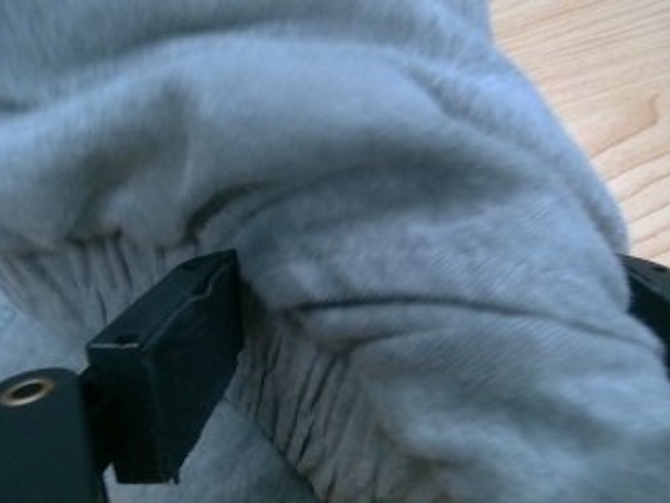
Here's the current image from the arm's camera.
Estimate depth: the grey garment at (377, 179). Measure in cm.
About 8.1 cm.

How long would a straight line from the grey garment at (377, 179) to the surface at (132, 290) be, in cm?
About 7.0 cm.

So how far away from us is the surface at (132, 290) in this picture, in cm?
About 11.5 cm.

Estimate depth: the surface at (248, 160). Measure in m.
About 0.085 m.

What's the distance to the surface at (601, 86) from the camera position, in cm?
About 19.6 cm.

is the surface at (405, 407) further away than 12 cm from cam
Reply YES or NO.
NO.

